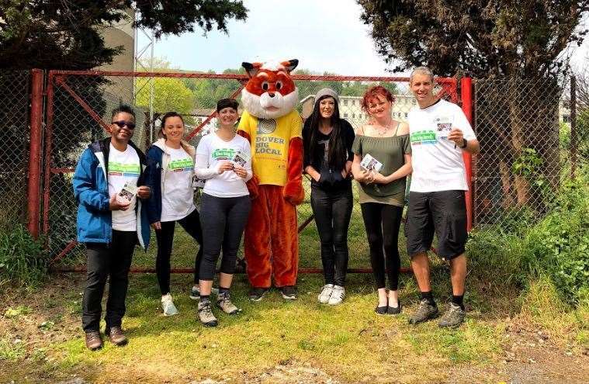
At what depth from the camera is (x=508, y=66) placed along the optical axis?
7066mm

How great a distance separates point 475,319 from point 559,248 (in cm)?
112

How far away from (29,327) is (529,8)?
7178 mm

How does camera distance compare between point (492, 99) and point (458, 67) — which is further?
point (458, 67)

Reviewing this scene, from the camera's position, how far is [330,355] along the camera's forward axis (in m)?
3.55

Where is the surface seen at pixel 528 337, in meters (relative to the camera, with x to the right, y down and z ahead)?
(1.92, 1.20, 3.88)

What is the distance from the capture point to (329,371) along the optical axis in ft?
10.9

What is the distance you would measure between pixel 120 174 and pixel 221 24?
4064 millimetres

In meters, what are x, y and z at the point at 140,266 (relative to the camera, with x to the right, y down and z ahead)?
(-1.86, 0.90, 5.73)

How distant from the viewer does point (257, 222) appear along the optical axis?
4.54 metres

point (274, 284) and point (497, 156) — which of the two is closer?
point (274, 284)

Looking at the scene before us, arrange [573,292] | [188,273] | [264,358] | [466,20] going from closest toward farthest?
1. [264,358]
2. [573,292]
3. [188,273]
4. [466,20]

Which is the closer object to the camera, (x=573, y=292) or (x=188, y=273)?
(x=573, y=292)

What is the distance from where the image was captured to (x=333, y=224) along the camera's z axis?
4531 millimetres

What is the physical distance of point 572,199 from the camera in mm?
4852

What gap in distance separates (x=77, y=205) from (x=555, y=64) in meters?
6.90

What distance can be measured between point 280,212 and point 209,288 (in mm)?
1000

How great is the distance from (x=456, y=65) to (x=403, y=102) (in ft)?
8.16

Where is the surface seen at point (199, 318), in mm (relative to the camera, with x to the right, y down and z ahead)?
(-840, 1114, 4164)

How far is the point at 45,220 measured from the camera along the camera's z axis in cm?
485

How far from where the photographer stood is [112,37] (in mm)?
17281

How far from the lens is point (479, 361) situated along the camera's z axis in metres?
3.45

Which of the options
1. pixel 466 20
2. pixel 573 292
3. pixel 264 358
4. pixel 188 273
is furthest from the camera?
pixel 466 20
